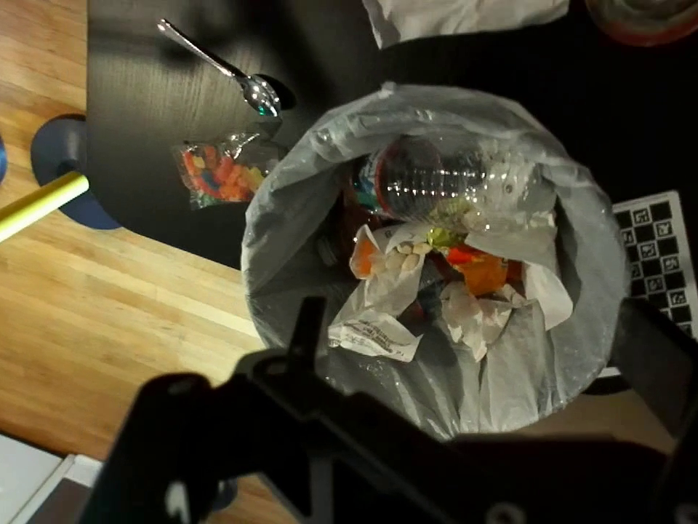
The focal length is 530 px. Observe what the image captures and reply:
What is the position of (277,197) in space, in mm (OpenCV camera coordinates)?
(-49, -44, 369)

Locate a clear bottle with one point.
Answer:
(451, 182)

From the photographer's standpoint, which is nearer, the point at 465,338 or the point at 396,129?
the point at 396,129

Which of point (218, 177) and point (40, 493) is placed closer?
point (218, 177)

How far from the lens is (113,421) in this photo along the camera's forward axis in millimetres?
2370

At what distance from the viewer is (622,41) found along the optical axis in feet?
1.535

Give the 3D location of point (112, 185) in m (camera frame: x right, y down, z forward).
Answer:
(-0.315, -0.102, 0.726)

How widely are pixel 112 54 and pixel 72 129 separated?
41.33 inches

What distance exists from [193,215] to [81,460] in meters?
2.364

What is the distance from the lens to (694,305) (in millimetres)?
595

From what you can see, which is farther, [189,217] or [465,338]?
[189,217]

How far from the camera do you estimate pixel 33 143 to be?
5.242 feet

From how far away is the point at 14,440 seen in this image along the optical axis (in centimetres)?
255.3

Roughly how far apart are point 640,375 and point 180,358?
6.861 ft

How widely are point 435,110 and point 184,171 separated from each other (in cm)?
44.2

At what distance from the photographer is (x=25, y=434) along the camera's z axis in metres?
2.552

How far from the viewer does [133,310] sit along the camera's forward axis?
1.988m

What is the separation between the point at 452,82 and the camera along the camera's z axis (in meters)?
0.569
